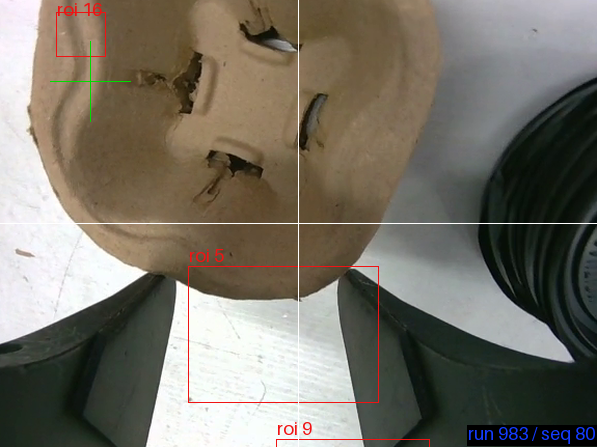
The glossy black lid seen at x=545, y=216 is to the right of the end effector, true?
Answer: yes
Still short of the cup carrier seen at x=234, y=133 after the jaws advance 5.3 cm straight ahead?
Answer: no
